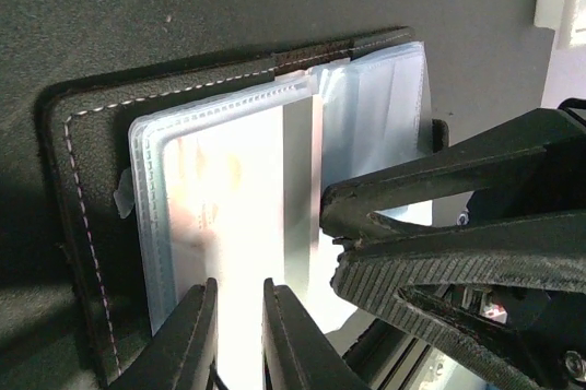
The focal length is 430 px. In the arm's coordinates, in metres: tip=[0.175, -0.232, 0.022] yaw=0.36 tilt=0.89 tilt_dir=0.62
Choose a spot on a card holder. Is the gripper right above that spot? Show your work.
Card holder: pixel (86, 116)
Where the gripper would land: (186, 280)
Offset right in the picture ≈ -0.023 m
Offset up in the picture ≈ 0.043 m
Picture right, in the arm's axes = (cos(yaw), sin(yaw)) = (cos(0.36), sin(0.36)) = (0.936, 0.352)
Picture up, in the arm's axes = (-sin(yaw), cos(yaw)) = (-0.352, 0.936)
Move = offset right · picture right + offset up · picture up = -0.023 · (0.936, 0.352) + 0.043 · (-0.352, 0.936) = (-0.037, 0.032) m
Target = tip + move = (0.175, -0.232) + (-0.037, 0.032) = (0.138, -0.200) m
Distance to move = √((-0.037)² + 0.032²) = 0.049 m
Lined up (within 0.02 m)? 0.049 ≥ 0.02, so no
